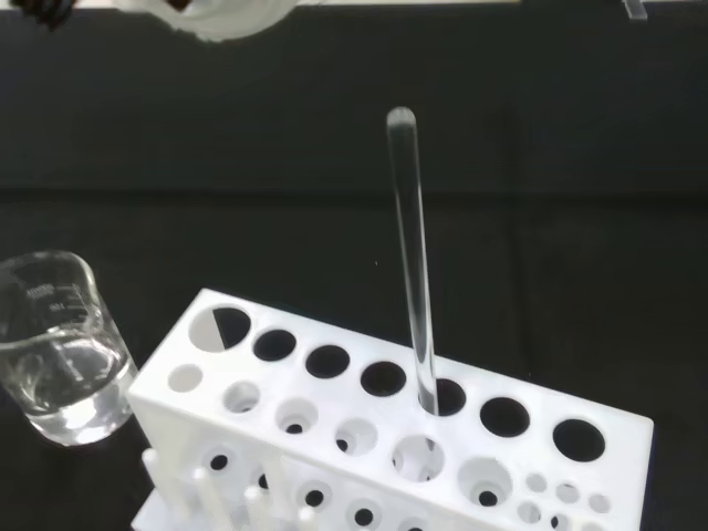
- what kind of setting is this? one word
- Laboratory
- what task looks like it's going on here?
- Looks like lab glassware is being handled around a holder with holes.
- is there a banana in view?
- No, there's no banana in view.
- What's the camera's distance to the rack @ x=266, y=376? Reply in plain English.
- It's 31.7 cm away.
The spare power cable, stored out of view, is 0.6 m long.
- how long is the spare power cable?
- 0.6 m
